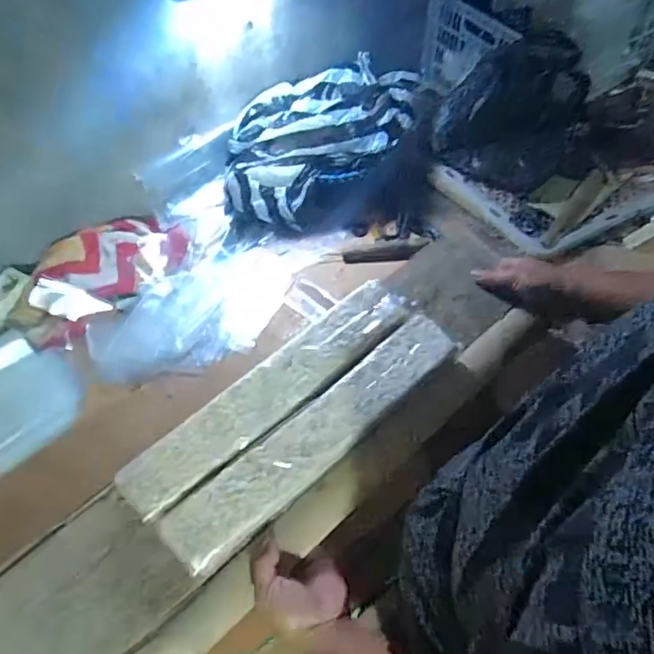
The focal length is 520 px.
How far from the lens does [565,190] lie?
0.889 meters

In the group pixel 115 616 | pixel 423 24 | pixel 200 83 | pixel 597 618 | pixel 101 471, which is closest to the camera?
pixel 597 618

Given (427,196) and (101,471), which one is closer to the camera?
(101,471)

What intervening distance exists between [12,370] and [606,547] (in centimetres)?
79.7

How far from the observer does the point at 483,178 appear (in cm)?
92.0

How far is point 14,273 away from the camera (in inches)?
33.15

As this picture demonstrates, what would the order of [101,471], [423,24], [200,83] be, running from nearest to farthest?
[101,471] → [200,83] → [423,24]

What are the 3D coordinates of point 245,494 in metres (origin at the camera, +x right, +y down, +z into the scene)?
(-0.082, 0.169, 0.528)

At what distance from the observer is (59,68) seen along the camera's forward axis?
754 mm

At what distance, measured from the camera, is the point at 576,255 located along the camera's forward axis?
2.657 ft

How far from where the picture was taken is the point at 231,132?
93.2 cm

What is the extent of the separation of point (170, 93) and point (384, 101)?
14.33 inches

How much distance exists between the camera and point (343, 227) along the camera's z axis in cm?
95.1

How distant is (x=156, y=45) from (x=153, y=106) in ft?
0.318

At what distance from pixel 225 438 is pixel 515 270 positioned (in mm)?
411

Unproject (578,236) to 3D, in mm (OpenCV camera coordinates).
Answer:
(399, -143, 832)

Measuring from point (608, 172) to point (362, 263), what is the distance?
455mm

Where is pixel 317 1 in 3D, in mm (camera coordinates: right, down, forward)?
(-16, -527, 850)

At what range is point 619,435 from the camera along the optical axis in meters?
0.285

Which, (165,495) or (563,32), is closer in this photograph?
(165,495)

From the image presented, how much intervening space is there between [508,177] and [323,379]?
548mm

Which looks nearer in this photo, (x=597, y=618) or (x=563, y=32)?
(x=597, y=618)

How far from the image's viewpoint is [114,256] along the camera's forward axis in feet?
2.879
